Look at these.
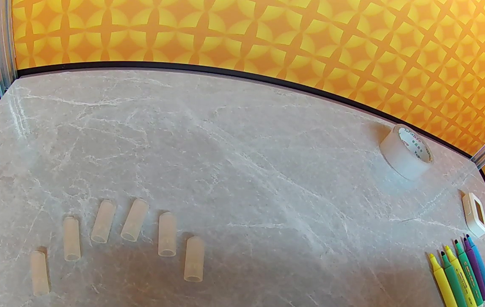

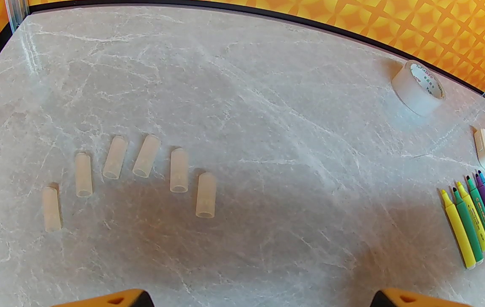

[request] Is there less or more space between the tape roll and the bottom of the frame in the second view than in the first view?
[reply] more
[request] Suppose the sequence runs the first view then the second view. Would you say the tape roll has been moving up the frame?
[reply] yes
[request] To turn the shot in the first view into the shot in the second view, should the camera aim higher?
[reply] no
